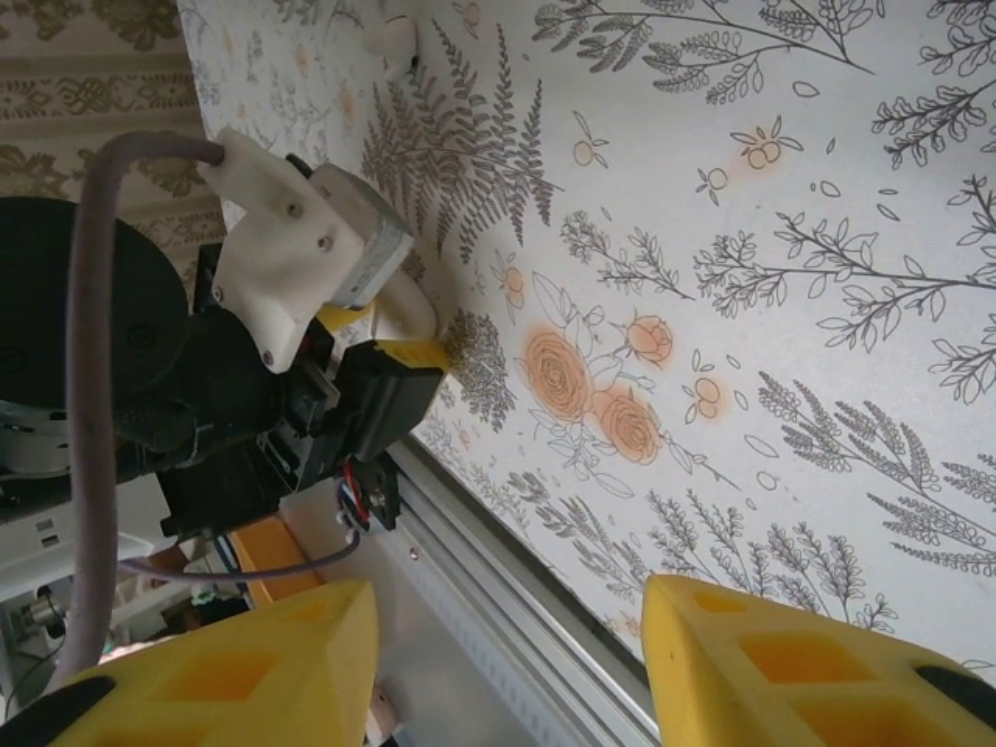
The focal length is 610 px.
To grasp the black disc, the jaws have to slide left.
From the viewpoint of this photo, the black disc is 0.17 meters away.
